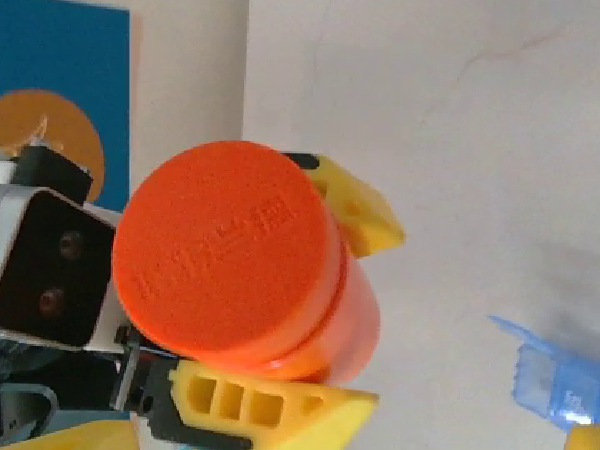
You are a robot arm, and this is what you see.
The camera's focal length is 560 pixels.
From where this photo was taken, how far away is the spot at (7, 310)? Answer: It's about 15.5 cm away.
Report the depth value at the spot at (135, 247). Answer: The camera is 12.9 cm from the spot at (135, 247).
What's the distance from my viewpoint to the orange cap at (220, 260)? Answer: 12.3 cm from the camera.
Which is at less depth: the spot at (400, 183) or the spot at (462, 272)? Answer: Going with the spot at (462, 272).
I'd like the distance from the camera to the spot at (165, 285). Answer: The camera is 12.4 cm from the spot at (165, 285).
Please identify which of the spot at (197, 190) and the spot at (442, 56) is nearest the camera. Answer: It's the spot at (197, 190).
